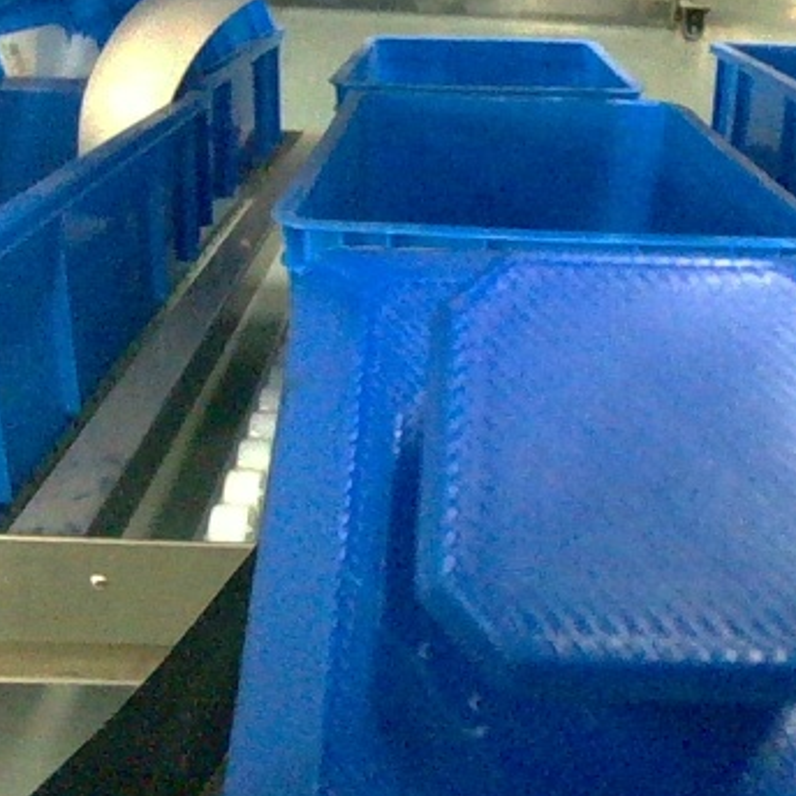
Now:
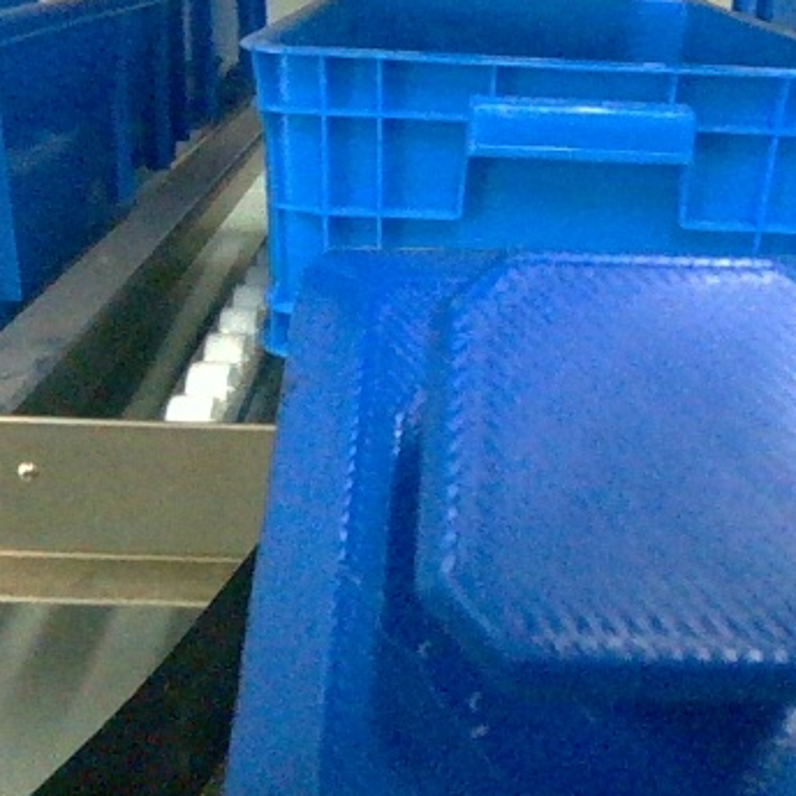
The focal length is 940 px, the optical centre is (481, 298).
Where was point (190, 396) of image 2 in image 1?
[228, 504]
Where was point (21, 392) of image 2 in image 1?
[91, 512]
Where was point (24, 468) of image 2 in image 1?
[96, 578]
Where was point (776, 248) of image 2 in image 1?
hidden
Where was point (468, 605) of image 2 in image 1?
on the gripper
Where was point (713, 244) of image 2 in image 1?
hidden
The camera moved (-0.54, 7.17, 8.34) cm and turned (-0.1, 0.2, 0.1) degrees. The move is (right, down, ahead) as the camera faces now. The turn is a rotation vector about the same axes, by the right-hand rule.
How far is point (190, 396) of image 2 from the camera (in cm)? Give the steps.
Match in image 1: (228, 504)
Lens distortion: small
With the camera's turn undone = (228, 504) rotated by (0.1, -0.2, -0.1) degrees = (225, 503)
Shift in y = 503 − 396 = 107 px
Pixels from centre = 503 − 298 = 205 px
Depth = (focal length × move down − pixels from centre × move ahead) ÷ shift = (940 × 7.17 − 205 × 8.34) ÷ 107 = (6739.8 − 1709.7) ÷ 107 = 5030.1 ÷ 107 = 47.0 cm
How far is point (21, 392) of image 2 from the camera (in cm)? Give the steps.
Match in image 1: (91, 512)
Lens distortion: small
With the camera's turn undone = (91, 512) rotated by (0.1, -0.2, -0.1) degrees = (88, 511)
Shift in y = 511 − 392 = 119 px
Pixels from centre = 511 − 298 = 213 px
Depth = (focal length × move down − pixels from centre × move ahead) ÷ shift = (940 × 7.17 − 213 × 8.34) ÷ 119 = (6739.8 − 1776.42) ÷ 119 = 4963.38 ÷ 119 = 41.7 cm
